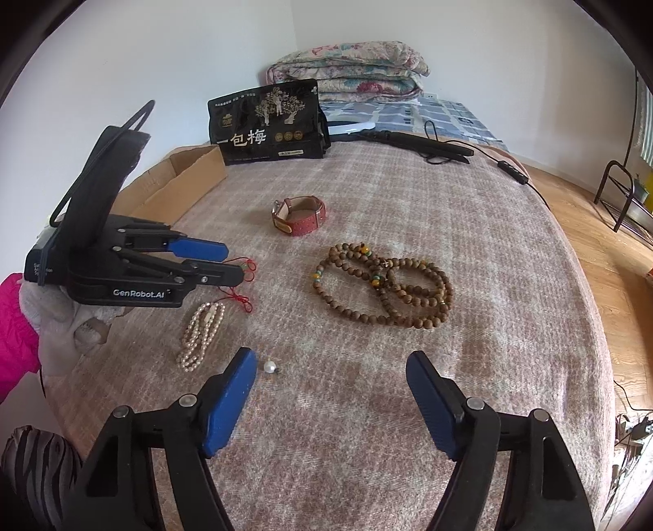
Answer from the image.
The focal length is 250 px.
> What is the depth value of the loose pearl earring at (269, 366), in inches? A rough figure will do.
Roughly 7 inches.
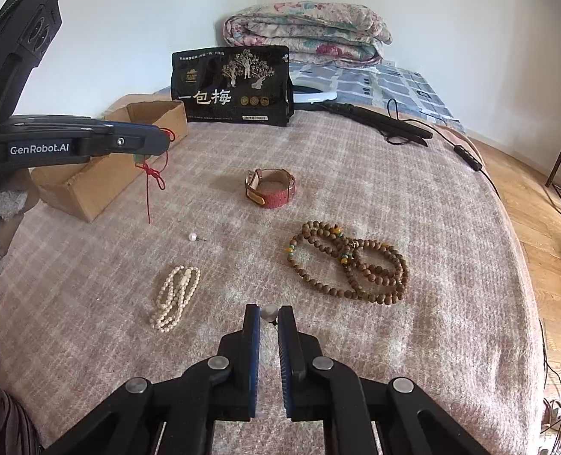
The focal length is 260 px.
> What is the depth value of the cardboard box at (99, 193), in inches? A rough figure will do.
Roughly 11 inches.
